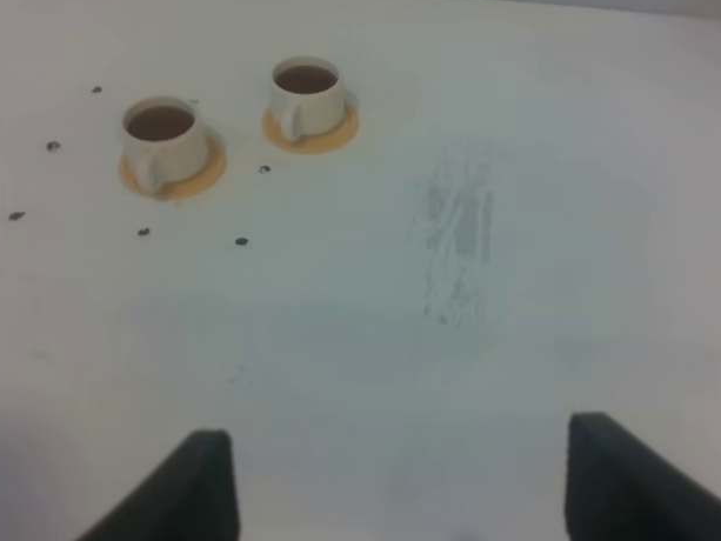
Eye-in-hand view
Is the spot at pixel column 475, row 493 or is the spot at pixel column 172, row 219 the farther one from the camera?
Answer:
The spot at pixel column 172, row 219
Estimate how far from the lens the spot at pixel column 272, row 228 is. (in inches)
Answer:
19.1 inches
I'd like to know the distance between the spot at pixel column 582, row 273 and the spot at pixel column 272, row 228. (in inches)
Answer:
8.2 inches
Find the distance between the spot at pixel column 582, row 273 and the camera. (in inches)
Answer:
18.0 inches
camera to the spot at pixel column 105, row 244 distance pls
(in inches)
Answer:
18.7 inches
